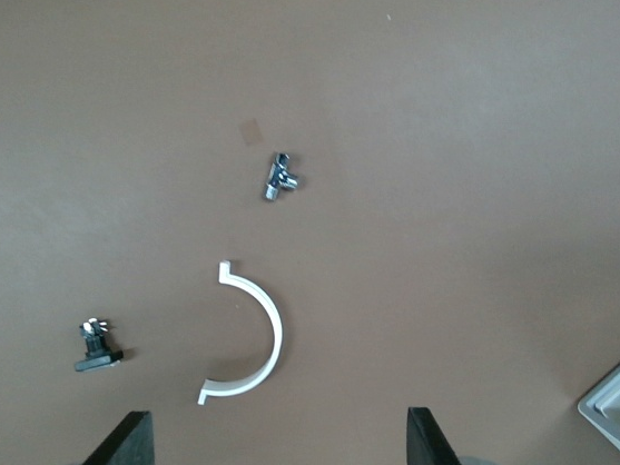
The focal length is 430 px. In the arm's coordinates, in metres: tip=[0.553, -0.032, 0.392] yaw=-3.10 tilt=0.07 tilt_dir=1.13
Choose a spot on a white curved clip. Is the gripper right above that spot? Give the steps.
White curved clip: at (213, 387)
Going straight down, the gripper lands at: (311, 258)
Error right in the image ≈ -0.134 m
Error up in the image ≈ -0.170 m
Image right, in the arm's axes = (cos(yaw), sin(yaw)) = (cos(-3.10), sin(-3.10)) = (-0.999, -0.042)
Image up, in the arm's axes = (-sin(yaw), cos(yaw)) = (0.042, -0.999)
Move = error right * image right + error up * image up = -0.134 * (-0.999, -0.042) + (-0.170) * (0.042, -0.999) = (0.127, 0.175) m
New position = tip + move = (0.553, -0.032) + (0.127, 0.175) = (0.680, 0.143) m
Distance to move = sqrt(0.127^2 + 0.175^2) = 0.216 m
Lined up (within 0.02 m)? 0.216 >= 0.02, so no
